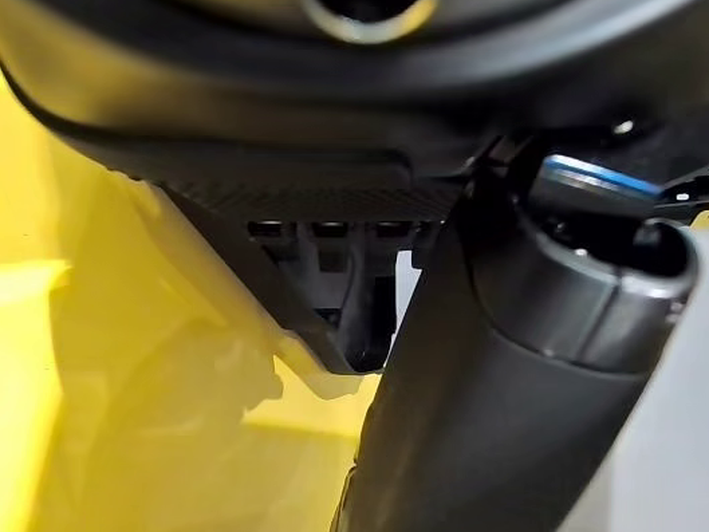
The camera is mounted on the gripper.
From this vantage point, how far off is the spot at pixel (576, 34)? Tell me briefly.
0.044 metres, roughly.
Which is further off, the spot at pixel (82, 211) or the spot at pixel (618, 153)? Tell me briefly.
It's the spot at pixel (82, 211).
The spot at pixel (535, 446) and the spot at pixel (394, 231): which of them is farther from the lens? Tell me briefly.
That's the spot at pixel (394, 231).
